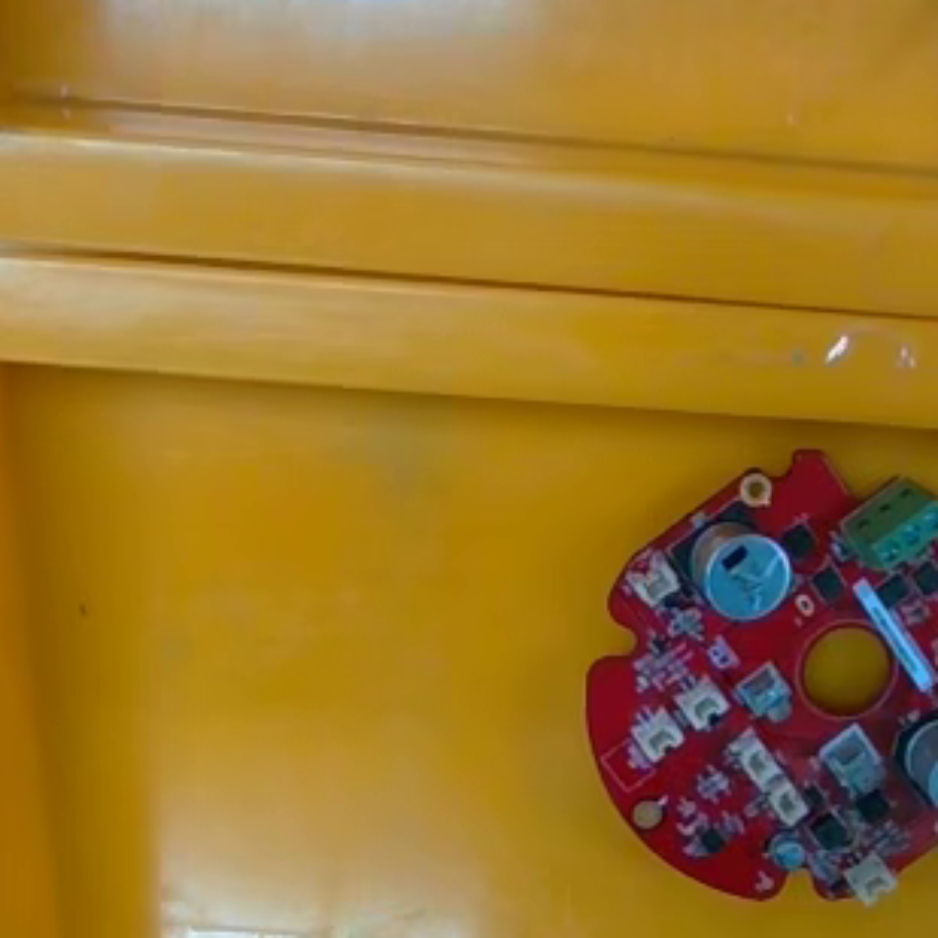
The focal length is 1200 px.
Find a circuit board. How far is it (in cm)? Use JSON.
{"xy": [711, 742], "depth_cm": 24.3}
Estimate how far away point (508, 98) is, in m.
0.21
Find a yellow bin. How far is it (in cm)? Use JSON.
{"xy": [292, 256], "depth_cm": 16.1}
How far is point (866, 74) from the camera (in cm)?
21.1
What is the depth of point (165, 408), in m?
0.23
